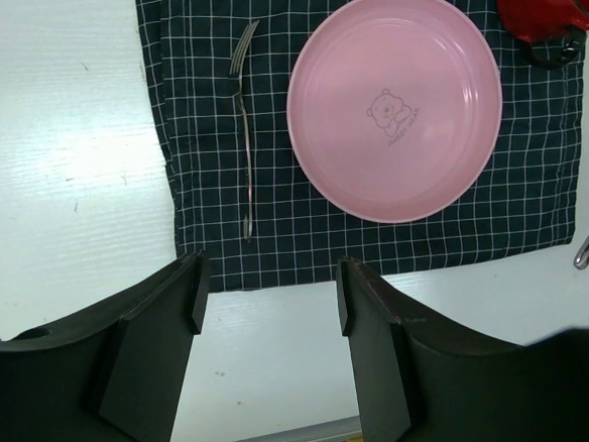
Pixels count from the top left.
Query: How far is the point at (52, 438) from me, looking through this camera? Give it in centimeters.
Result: 6.2
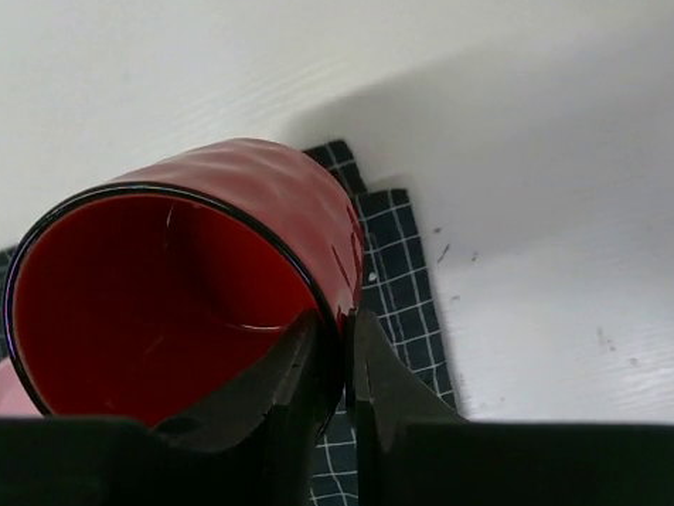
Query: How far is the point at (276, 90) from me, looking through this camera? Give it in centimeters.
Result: 26.8
